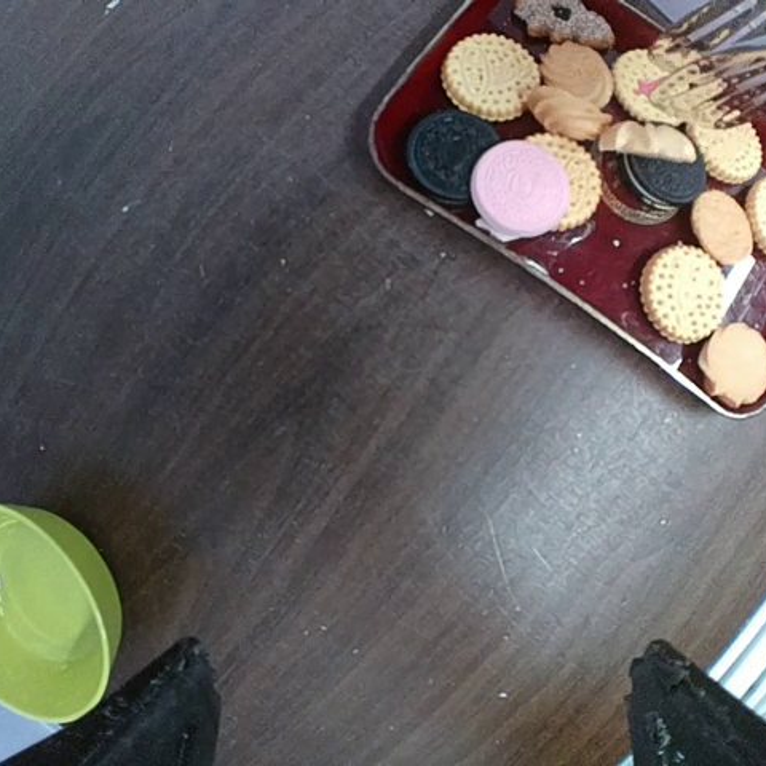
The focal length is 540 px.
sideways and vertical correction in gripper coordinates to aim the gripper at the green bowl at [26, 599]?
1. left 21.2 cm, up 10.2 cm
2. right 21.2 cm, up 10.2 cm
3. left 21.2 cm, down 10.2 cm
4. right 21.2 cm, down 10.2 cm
3.
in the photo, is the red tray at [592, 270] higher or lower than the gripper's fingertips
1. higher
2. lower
1.
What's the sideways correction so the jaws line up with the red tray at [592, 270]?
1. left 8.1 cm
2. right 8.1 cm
2.
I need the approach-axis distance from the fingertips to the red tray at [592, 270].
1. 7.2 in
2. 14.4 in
1.
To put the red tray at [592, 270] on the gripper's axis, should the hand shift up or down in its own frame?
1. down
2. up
2.
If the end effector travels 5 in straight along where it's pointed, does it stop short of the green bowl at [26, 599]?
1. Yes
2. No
2.
